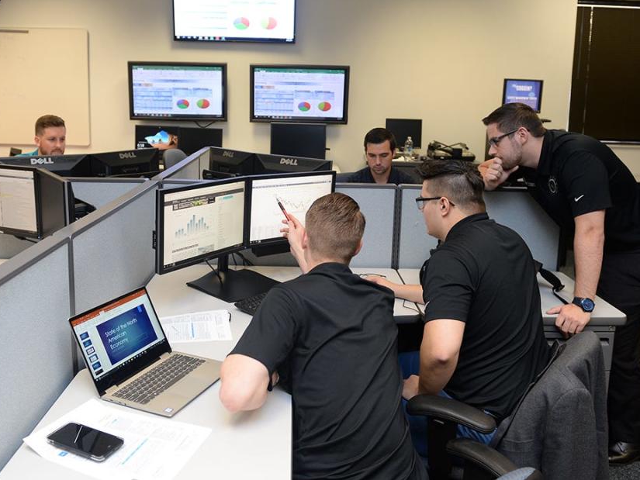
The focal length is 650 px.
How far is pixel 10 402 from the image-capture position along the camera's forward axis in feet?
4.40

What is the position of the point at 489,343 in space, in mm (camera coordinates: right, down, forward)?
(472, 289, 1808)

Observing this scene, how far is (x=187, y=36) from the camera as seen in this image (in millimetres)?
5355

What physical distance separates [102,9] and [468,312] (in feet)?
15.5

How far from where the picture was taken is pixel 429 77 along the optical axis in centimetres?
561

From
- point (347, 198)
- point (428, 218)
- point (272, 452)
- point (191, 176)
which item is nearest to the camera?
point (272, 452)

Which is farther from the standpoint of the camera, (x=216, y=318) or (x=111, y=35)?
(x=111, y=35)

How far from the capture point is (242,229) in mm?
2465

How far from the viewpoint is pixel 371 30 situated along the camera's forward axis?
5.50m

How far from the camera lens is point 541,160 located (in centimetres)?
246

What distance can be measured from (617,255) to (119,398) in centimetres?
190

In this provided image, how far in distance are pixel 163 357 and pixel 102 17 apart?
14.6 ft

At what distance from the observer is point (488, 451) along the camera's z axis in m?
1.52

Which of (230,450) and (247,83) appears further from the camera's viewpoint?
(247,83)

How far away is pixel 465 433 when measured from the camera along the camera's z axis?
180cm

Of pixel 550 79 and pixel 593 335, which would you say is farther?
pixel 550 79

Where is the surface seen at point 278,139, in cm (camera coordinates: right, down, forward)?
(-35, -84, 537)

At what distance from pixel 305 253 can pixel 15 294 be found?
68 centimetres

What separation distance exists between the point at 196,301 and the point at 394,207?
95 cm

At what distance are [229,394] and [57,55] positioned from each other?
486cm

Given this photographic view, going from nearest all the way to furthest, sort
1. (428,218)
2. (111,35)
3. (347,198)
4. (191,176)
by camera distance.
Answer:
(347,198) < (428,218) < (191,176) < (111,35)

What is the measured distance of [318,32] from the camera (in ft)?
17.9

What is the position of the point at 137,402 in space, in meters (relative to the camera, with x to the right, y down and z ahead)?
(-0.43, 0.39, 1.53)
